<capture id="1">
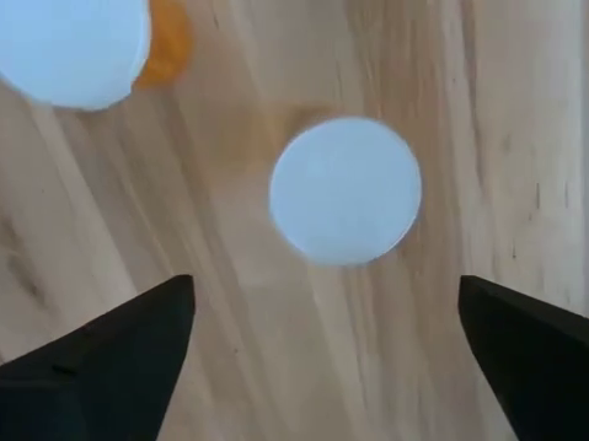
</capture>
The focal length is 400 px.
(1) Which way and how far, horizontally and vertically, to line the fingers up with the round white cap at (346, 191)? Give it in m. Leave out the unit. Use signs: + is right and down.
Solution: +0.005, -0.024
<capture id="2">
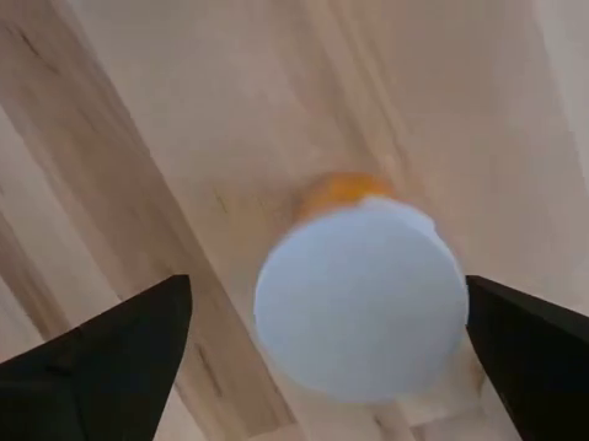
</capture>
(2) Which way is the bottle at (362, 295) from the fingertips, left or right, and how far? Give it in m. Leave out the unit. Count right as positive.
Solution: +0.004
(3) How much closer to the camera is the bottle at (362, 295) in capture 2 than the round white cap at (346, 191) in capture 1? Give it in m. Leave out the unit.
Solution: 0.033
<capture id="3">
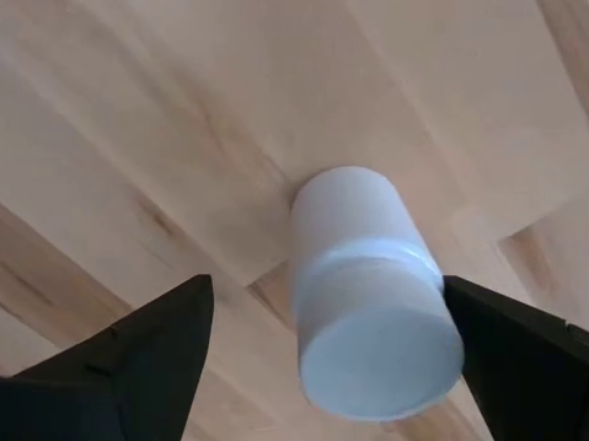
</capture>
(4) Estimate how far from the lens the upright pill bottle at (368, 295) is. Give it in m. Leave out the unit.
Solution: 0.080
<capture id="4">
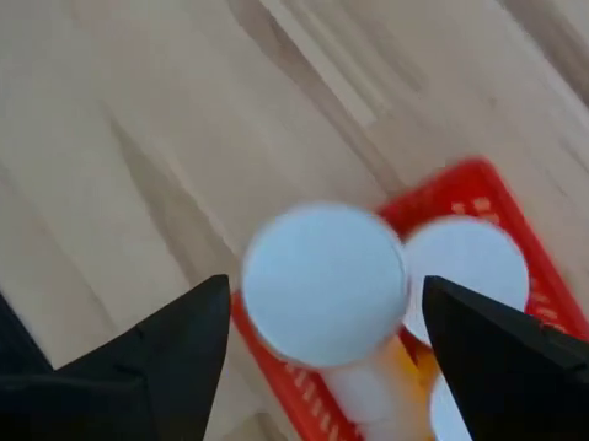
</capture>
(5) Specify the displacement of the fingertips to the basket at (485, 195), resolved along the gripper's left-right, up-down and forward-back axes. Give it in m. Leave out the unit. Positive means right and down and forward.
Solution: +0.058, -0.015, +0.040
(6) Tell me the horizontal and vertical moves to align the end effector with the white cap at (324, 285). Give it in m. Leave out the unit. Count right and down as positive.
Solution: -0.002, -0.002
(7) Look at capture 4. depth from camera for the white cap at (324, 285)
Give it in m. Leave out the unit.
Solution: 0.107
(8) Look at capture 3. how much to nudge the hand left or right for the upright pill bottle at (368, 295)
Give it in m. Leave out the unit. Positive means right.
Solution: +0.005
